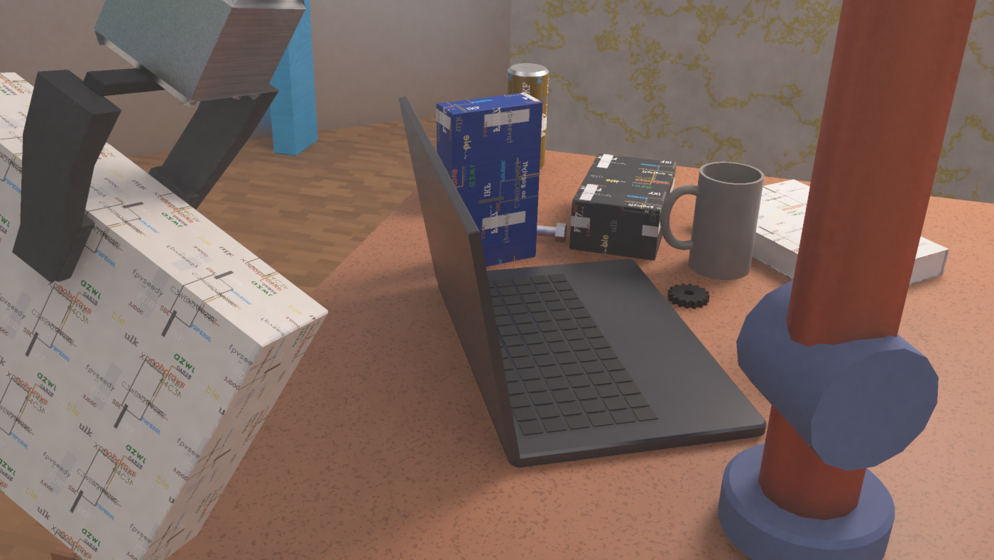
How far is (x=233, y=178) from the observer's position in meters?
3.334

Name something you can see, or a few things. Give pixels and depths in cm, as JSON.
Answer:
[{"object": "gear", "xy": [688, 295], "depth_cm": 99.9}, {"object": "box", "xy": [495, 168], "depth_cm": 101.8}]

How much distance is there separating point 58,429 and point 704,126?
1.290 metres

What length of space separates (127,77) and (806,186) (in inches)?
37.84

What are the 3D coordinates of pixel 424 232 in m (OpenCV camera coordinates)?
(-0.083, -0.055, 1.141)

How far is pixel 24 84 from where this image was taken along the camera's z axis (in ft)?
1.680

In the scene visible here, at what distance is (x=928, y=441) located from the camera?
2.625 ft

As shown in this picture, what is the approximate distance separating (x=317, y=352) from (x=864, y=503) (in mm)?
476

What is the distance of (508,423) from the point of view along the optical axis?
734mm

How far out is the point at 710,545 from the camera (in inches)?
27.00

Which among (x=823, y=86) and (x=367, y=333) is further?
(x=823, y=86)

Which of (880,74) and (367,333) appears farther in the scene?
(367,333)

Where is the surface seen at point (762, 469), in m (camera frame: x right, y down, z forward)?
(0.182, 0.130, 0.685)

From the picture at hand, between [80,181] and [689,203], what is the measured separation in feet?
3.036

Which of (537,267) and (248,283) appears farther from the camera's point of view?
(537,267)

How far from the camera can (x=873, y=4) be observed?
521 millimetres

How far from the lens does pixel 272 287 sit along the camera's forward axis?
1.569ft

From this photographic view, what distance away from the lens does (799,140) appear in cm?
157.1
